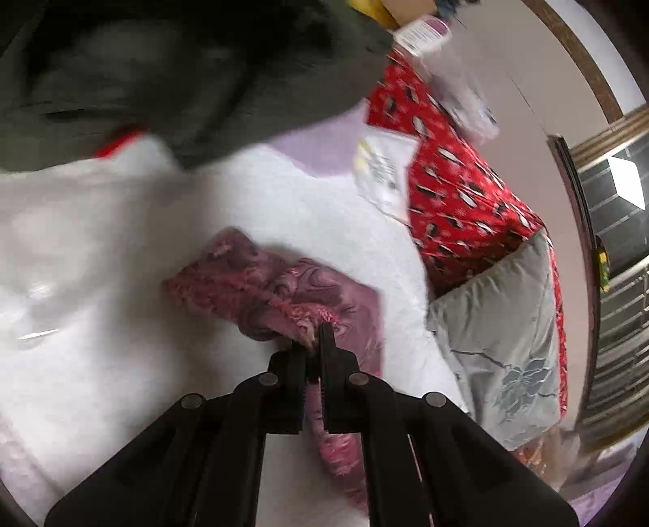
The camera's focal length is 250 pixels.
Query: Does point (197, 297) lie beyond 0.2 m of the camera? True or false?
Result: False
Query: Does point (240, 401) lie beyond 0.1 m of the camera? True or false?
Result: False
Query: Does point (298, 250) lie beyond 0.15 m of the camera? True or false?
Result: True
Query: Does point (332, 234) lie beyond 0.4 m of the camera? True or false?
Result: False
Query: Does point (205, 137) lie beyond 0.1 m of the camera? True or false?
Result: True
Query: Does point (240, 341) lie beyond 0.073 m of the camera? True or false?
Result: True
